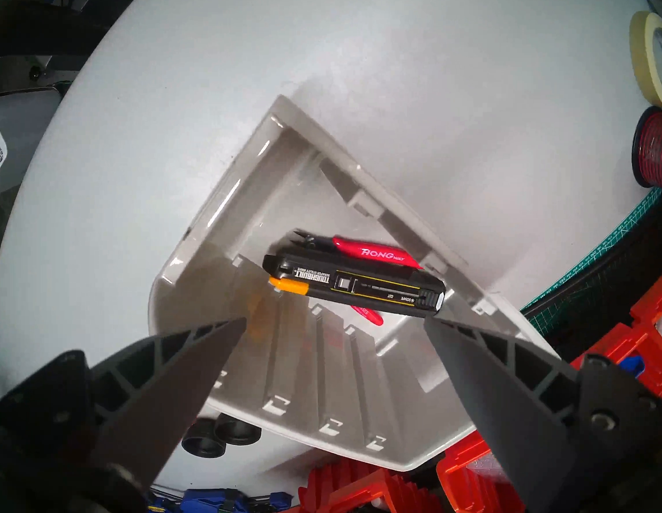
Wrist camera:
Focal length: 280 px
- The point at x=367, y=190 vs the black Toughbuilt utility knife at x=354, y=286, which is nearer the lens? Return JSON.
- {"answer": "point at x=367, y=190"}
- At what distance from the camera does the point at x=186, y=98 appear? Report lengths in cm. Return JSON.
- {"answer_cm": 19}
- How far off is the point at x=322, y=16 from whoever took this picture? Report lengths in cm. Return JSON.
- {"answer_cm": 17}
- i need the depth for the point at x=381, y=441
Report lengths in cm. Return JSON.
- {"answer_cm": 20}
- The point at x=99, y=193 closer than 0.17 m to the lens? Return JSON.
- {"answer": false}
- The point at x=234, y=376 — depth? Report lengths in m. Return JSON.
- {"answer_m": 0.17}
